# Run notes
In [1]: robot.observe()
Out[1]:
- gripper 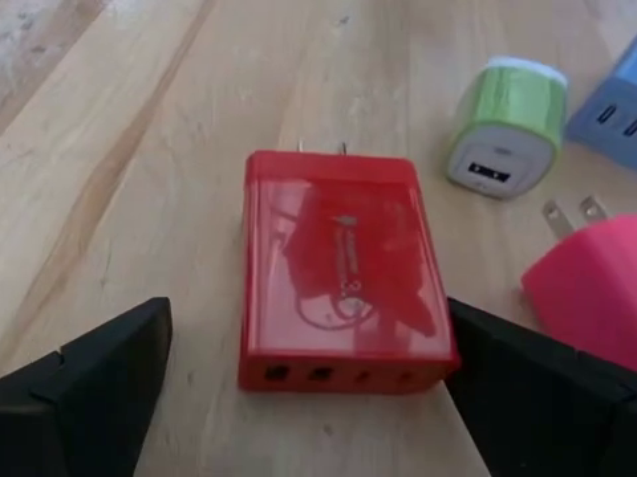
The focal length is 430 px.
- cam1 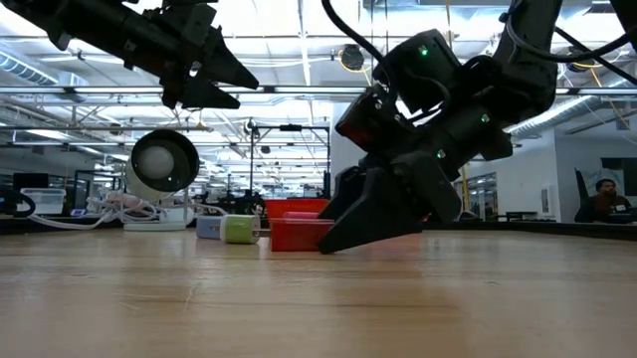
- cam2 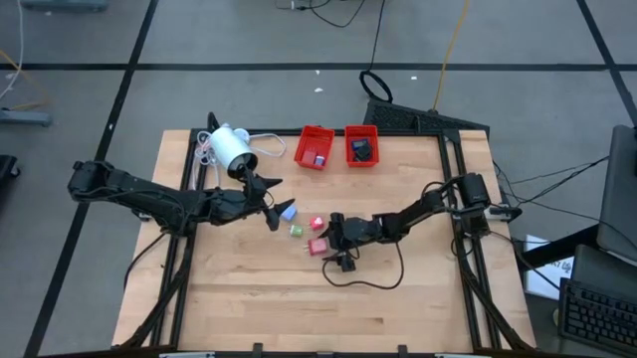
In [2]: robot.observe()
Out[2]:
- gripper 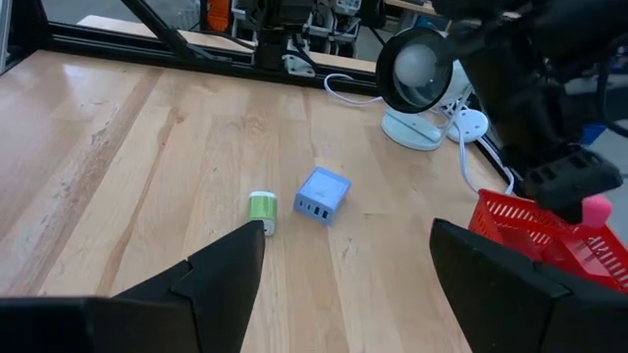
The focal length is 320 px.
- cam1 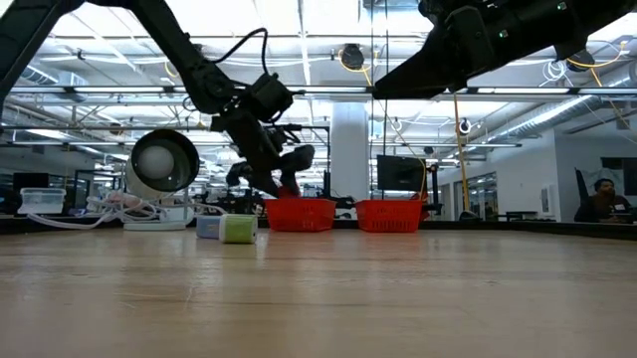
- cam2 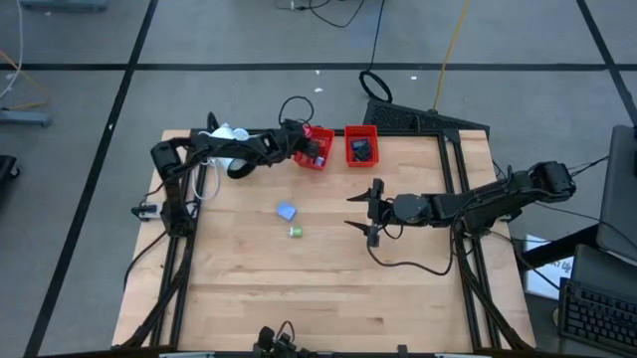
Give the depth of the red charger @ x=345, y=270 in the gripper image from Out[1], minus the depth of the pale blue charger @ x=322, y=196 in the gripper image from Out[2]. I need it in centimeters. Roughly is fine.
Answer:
-24 centimeters.
